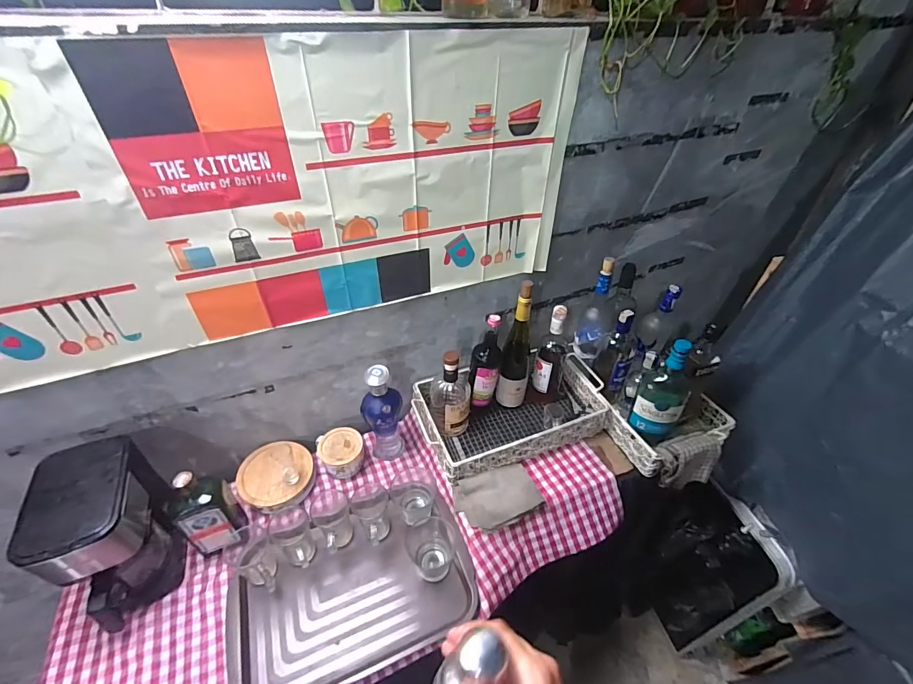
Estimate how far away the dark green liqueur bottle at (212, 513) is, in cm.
74.9
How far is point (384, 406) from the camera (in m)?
0.873
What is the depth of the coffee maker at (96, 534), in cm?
70.2
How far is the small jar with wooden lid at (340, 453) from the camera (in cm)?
92.9
